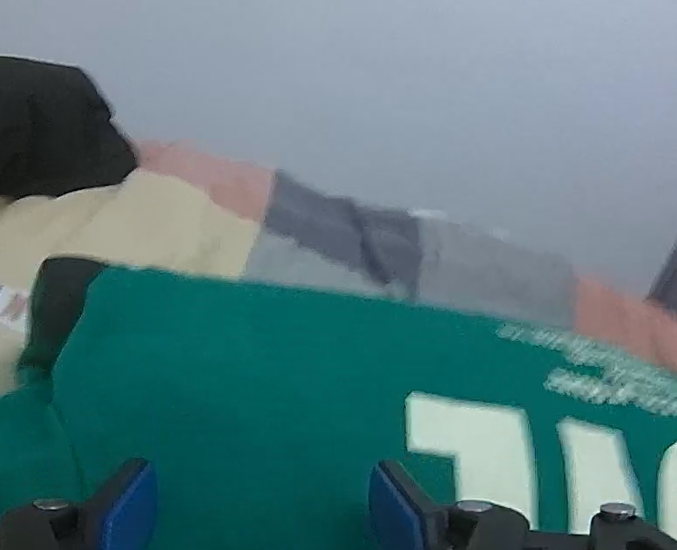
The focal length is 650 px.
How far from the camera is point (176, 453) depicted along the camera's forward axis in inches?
6.80

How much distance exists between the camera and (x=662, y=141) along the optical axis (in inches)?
66.43

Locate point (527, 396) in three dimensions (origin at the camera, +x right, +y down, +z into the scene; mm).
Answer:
(76, 46, 248)

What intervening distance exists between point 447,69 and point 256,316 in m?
1.466

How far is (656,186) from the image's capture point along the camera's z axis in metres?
1.748

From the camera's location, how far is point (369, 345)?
0.238m

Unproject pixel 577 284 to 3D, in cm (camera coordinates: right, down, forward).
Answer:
(24.2, 0.6, 63.1)

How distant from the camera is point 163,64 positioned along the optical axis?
149.4 centimetres

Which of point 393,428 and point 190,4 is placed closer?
point 393,428

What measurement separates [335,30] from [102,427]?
1.470 metres

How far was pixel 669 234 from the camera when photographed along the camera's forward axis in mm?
1822

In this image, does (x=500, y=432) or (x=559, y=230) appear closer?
(x=500, y=432)

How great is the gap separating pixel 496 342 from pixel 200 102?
1410 millimetres

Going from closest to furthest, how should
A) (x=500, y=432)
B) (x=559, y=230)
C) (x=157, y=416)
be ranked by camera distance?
1. (x=157, y=416)
2. (x=500, y=432)
3. (x=559, y=230)

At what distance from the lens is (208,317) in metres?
0.226

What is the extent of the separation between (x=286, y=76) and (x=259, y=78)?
2.57 inches

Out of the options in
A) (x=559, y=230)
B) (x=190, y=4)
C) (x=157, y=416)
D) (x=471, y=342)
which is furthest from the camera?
(x=559, y=230)

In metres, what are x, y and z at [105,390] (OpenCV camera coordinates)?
(-0.069, 0.034, 0.184)

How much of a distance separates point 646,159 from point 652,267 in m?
0.351

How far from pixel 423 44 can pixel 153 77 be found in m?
0.662

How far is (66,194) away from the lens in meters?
0.471

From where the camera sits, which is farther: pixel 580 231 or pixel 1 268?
pixel 580 231

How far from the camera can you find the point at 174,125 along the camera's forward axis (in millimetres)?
1566
